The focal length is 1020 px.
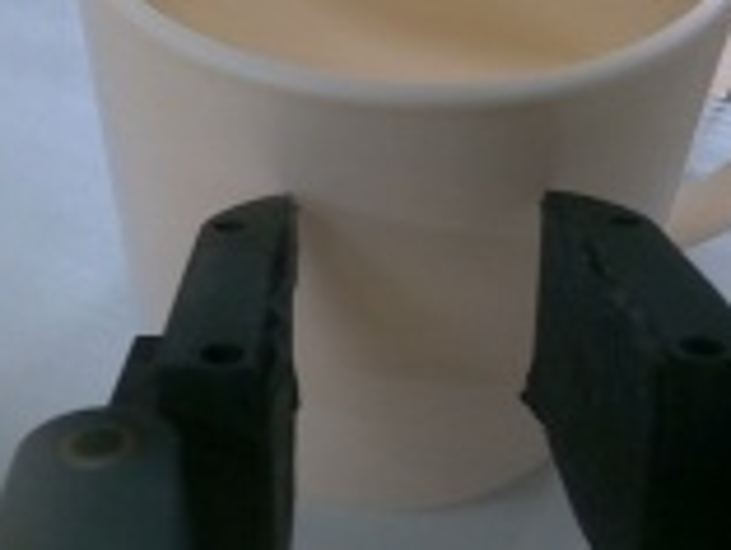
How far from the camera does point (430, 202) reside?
94 mm

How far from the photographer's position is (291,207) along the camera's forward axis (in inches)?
3.66

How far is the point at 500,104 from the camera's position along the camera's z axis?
0.09 meters

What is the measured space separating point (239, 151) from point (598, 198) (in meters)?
0.04

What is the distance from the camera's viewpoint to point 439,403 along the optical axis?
0.13 meters

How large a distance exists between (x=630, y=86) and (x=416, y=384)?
0.05 meters

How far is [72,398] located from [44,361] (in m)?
0.01

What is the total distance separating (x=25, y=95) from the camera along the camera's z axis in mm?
226

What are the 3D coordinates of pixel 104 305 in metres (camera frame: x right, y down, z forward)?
(-0.049, 0.006, 0.190)

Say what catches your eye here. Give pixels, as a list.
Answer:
- cream mug (426,81)

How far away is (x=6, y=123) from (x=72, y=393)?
74 mm

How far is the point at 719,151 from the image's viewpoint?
223mm

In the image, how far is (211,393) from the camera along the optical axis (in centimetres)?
7.0

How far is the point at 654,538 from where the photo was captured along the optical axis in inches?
3.01

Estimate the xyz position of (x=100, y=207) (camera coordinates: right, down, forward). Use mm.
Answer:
(-54, -14, 205)
